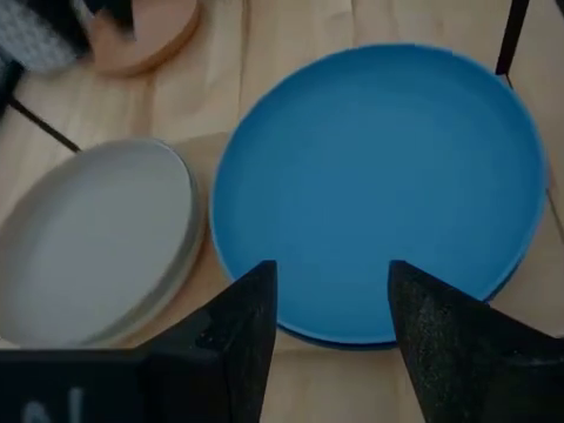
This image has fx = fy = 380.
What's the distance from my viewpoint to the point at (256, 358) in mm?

The point at (256, 358) sits 79 mm from the camera.

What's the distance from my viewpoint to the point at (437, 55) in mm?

The point at (437, 55) sits 245 mm from the camera.

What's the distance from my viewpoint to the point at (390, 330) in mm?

The point at (390, 330) sits 202 mm from the camera.

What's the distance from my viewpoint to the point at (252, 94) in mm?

The point at (252, 94) sits 446 mm from the camera.

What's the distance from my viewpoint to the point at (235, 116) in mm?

The point at (235, 116) sits 437 mm from the camera.

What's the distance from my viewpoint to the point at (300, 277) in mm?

The point at (300, 277) sits 247 mm from the camera.

